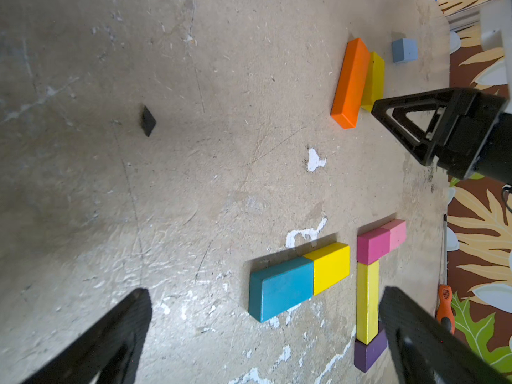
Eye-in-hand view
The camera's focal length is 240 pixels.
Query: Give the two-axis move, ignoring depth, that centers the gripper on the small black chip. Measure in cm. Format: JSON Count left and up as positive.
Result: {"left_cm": 6.6, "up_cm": 5.0}
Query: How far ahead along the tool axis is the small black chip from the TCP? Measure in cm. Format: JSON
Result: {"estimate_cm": 6.5}
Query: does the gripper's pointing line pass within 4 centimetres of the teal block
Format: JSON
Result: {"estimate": false}
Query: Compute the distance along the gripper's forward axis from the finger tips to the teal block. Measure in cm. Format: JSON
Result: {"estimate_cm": 6.2}
